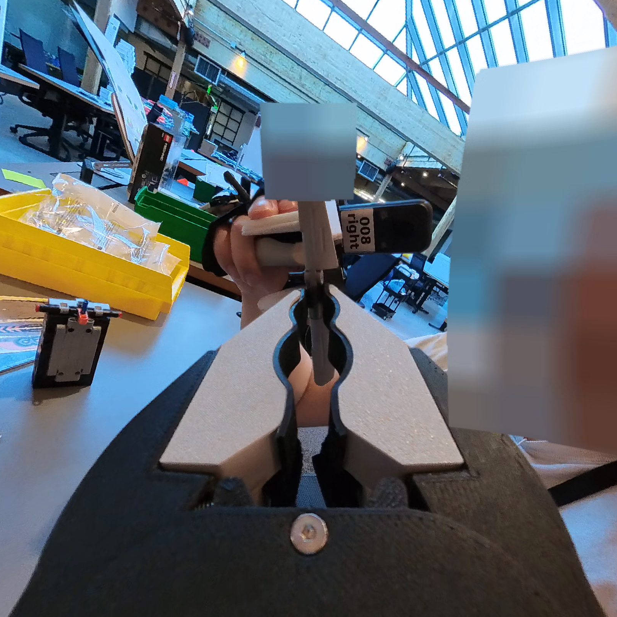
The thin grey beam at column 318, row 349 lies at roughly 5.8in from the camera.
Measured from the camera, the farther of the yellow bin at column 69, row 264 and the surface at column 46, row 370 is the yellow bin at column 69, row 264.
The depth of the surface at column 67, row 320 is 13.8in.
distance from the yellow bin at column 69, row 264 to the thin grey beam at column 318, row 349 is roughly 21.7in
